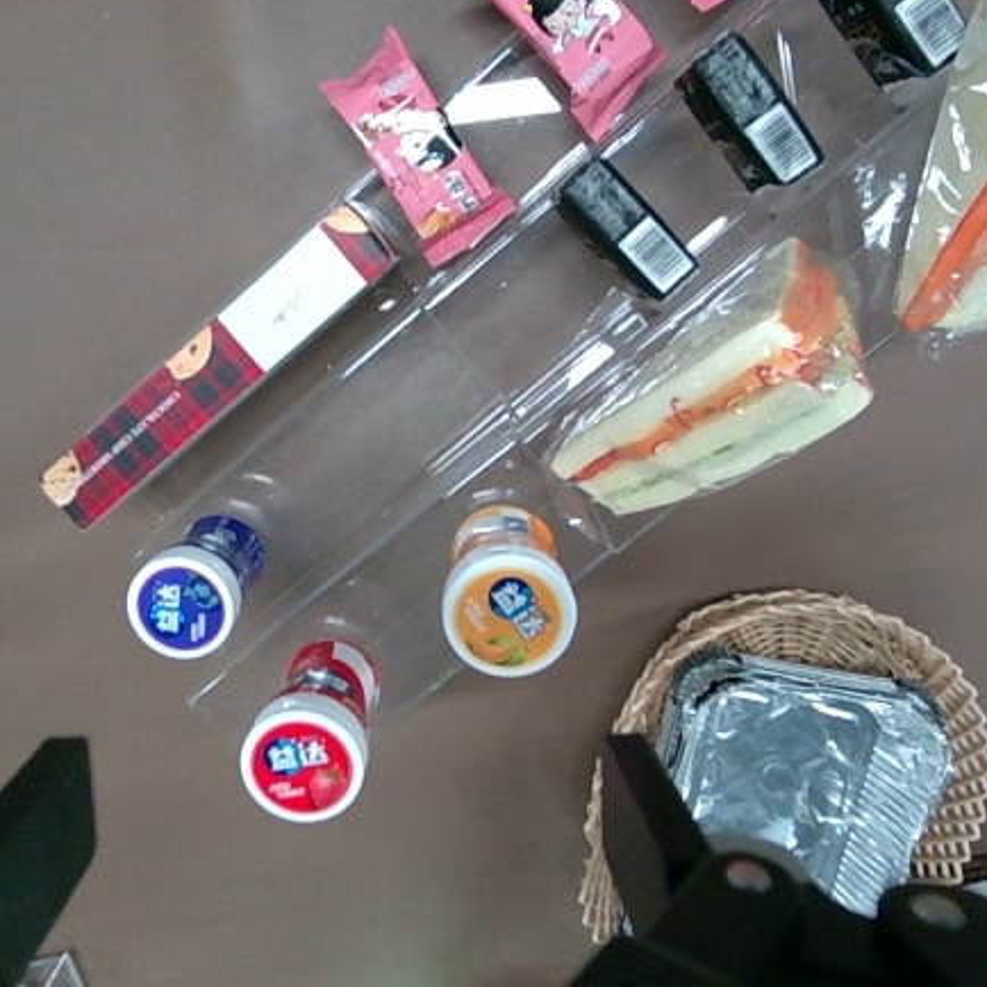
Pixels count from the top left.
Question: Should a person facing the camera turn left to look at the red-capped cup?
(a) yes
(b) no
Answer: b

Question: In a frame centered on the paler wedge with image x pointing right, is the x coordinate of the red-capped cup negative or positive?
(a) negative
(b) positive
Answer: a

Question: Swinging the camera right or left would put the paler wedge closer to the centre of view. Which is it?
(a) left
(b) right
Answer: b

